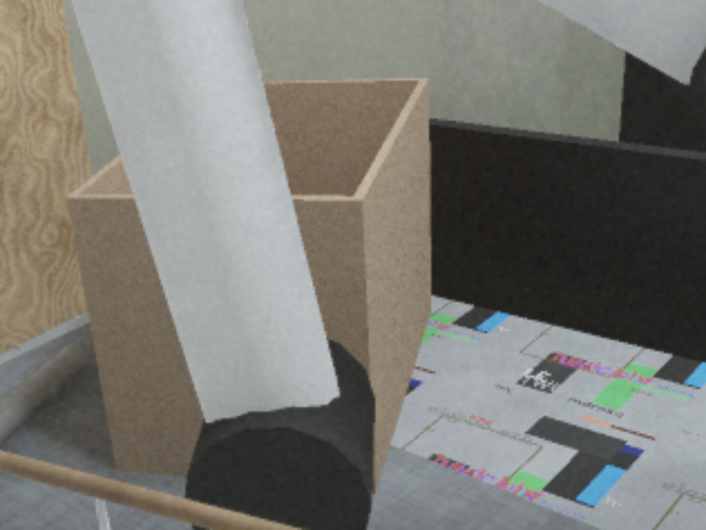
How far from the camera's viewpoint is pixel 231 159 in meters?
0.44

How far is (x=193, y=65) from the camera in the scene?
0.42m

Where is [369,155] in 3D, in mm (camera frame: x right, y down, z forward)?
(14, -96, 948)

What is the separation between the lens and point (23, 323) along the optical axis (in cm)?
126.3

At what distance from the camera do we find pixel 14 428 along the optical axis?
0.82 metres

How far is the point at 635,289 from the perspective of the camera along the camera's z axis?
102.9 cm

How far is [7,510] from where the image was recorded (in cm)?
73.1

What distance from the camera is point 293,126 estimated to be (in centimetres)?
95.0

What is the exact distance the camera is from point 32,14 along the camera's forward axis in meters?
1.20

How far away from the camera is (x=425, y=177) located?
0.93m
